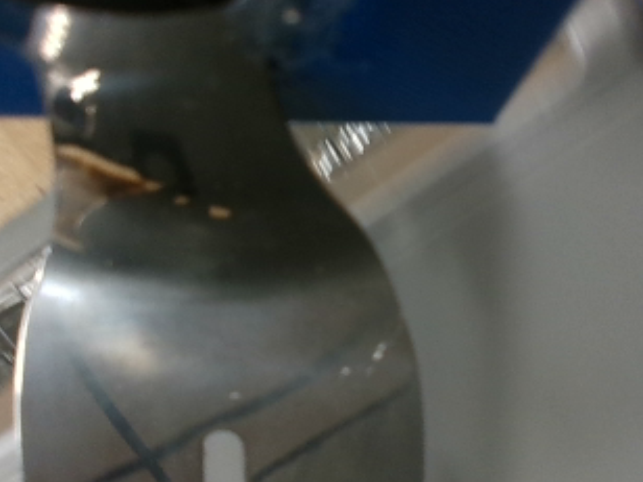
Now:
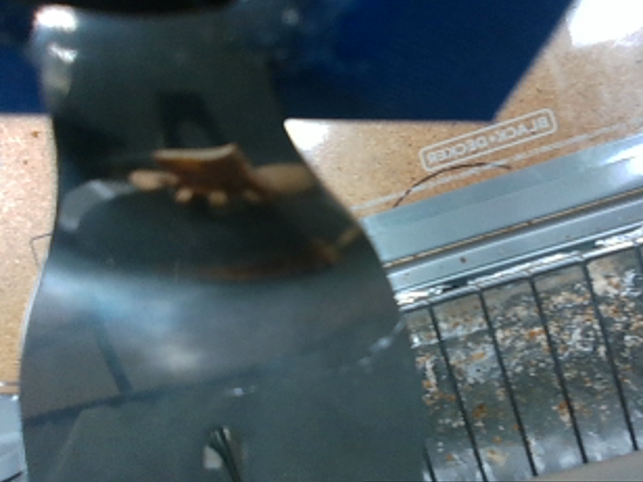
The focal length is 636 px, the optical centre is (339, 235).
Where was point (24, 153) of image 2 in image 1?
out of view
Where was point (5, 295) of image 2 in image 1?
out of view
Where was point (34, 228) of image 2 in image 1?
out of view
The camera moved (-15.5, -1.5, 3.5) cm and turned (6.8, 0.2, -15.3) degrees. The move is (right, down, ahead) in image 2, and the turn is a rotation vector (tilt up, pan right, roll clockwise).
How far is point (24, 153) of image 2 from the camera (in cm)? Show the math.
Match in image 1: out of view, so can't triangulate
Depth by eye ≈ 37.6 cm
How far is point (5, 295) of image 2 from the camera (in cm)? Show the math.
Match in image 1: out of view, so can't triangulate
Depth by eye ≈ 39.0 cm
